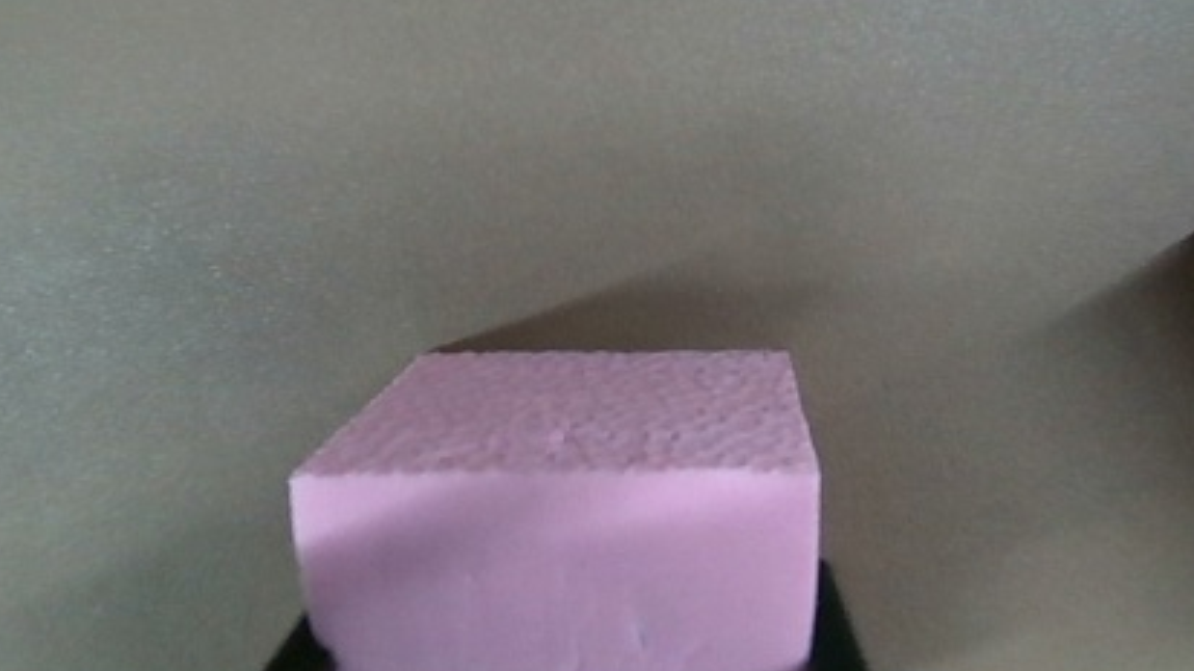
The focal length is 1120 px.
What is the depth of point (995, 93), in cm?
17.3
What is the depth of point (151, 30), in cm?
17.9
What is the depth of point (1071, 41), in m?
0.171
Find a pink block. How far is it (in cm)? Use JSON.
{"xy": [562, 548], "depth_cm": 12.4}
